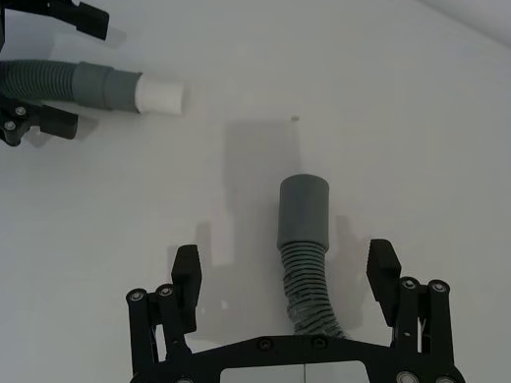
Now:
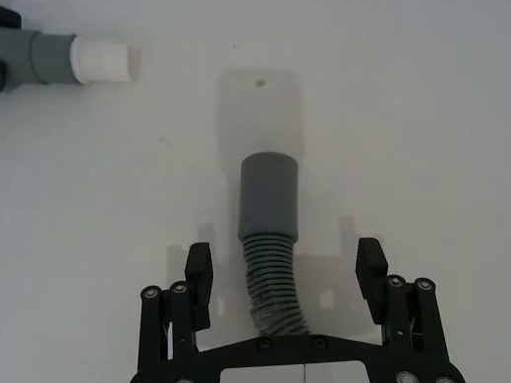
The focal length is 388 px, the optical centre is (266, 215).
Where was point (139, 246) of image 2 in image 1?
hidden
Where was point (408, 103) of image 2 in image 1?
[421, 141]
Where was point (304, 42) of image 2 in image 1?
[332, 87]
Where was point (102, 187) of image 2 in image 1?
[153, 201]
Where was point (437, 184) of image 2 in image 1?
[448, 211]
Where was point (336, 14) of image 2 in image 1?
[360, 65]
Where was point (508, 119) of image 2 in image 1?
[509, 158]
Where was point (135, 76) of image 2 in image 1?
[186, 108]
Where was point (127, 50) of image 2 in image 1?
[183, 87]
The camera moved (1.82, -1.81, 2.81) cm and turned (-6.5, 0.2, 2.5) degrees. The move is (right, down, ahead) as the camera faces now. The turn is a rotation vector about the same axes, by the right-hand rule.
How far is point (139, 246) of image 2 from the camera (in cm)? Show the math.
In image 1: hidden, so can't triangulate
Depth: about 21.2 cm
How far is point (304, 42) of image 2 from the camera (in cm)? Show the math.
In image 1: (332, 87)
Lens distortion: small
Corrected for the turn = (332, 87) rotated by (6.5, -0.2, -2.5) degrees = (327, 33)
Parallax in x = 327 - 304 = 23 px
Pixels from centre = 327 - 266 = 61 px
Depth = (focal length * move right - pixels from centre * move ahead) / parallax = (388 * 1.82 - 61 * 2.81) / 23 = (706.16 - 171.41) / 23 = 534.75 / 23 = 23.2 cm
